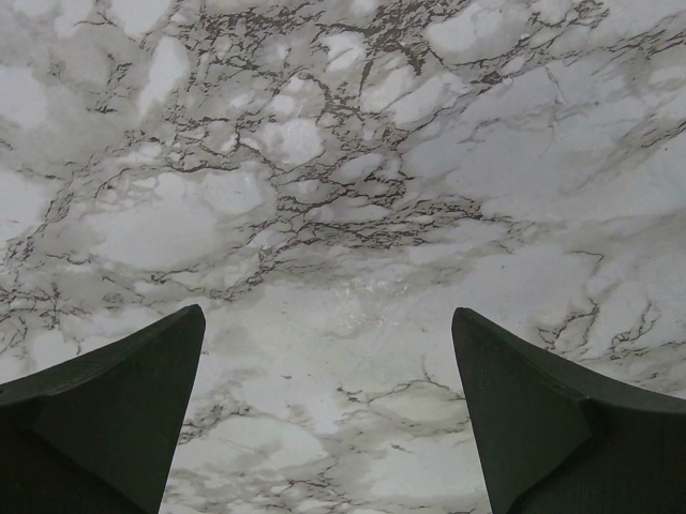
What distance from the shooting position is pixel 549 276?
0.678 feet

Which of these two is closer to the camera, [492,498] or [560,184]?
[492,498]

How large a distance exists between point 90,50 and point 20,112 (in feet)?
0.187

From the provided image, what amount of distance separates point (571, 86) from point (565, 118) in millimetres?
13

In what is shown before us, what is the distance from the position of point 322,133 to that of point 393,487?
0.755 feet

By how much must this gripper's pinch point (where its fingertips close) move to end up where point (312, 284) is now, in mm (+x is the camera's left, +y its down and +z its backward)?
(12, -7, -81)

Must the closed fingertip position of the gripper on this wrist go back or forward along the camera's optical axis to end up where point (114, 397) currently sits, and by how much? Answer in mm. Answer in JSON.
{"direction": "back", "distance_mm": 57}

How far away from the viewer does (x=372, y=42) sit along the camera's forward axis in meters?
0.181

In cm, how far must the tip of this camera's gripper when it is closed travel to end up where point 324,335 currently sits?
9.6

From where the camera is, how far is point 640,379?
0.220 meters

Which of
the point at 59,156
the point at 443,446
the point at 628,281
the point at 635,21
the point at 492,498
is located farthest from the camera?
the point at 443,446

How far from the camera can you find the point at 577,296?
0.208 meters

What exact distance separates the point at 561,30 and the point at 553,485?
0.170 meters

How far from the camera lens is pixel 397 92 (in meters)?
0.187

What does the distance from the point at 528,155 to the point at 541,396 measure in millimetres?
136

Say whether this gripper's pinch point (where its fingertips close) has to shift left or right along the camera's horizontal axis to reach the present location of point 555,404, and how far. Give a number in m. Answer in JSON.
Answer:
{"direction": "right", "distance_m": 0.045}

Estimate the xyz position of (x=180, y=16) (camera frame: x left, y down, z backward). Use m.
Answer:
(0.076, -0.112, -0.190)

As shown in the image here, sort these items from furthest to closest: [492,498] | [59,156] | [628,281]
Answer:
1. [59,156]
2. [628,281]
3. [492,498]

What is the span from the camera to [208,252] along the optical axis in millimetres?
234

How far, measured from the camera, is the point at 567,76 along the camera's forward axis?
0.174 meters

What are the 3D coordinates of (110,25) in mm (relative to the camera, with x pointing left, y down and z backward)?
(111, -112, -196)

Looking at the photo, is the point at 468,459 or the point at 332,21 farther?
the point at 468,459

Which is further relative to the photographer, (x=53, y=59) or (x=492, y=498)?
(x=53, y=59)

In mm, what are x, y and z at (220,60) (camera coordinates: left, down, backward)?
(59, -94, -194)

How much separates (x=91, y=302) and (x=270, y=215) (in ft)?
0.449

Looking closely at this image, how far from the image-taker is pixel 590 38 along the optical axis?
16.7 cm

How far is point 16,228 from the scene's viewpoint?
24.9cm
